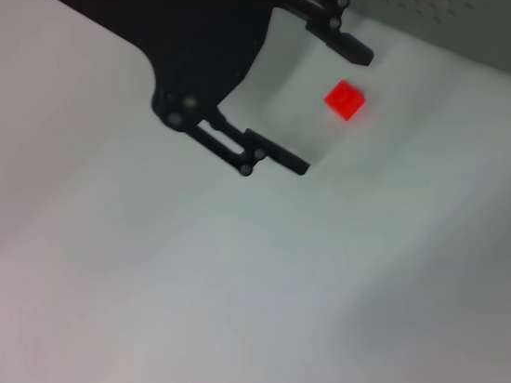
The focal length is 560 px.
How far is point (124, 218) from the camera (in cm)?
35.3
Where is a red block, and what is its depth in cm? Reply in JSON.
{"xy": [344, 101], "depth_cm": 30.7}
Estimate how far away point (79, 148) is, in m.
0.39
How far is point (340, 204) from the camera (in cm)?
29.5
